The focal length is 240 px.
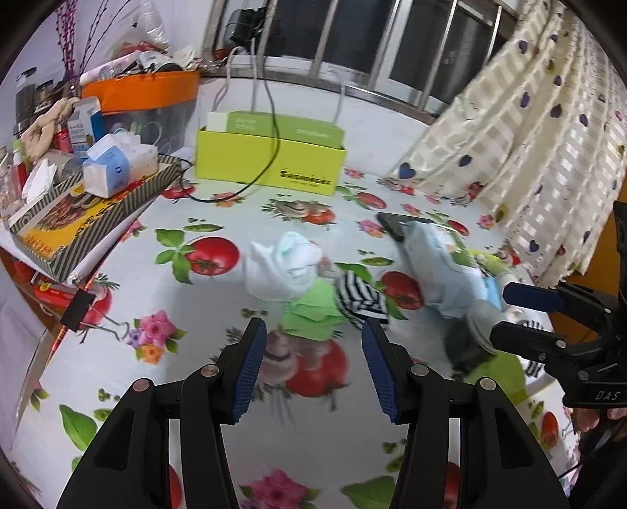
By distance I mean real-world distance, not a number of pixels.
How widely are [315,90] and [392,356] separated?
1.914ft

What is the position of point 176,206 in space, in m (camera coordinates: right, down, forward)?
(-0.208, -0.087, 0.322)

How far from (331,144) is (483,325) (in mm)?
356

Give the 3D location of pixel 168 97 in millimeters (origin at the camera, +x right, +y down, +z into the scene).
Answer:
(-288, -332, 333)

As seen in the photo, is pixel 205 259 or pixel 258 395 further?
pixel 205 259

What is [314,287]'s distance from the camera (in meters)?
0.252

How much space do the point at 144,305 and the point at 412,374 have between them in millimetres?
236

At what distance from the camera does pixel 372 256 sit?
338 mm

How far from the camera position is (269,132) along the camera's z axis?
0.360 metres

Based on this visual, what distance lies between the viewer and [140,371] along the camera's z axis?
5.93 inches

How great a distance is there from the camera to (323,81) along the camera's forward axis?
45.4 cm

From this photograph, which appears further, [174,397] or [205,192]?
[205,192]

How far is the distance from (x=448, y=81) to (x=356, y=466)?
2.814 feet

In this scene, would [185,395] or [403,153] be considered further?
[403,153]

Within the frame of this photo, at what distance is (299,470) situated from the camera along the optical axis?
12.9 cm

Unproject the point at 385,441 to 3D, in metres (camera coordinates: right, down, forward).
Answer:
(0.062, 0.150, 0.155)

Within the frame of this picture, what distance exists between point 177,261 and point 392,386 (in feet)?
0.845

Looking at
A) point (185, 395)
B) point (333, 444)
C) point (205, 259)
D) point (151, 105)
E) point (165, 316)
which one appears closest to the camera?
point (185, 395)

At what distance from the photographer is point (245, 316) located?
0.221 m

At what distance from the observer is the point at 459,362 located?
0.718 feet

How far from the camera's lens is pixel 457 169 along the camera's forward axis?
0.520m

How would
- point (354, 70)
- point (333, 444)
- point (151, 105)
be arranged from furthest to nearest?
point (354, 70)
point (151, 105)
point (333, 444)

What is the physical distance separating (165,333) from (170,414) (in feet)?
0.490
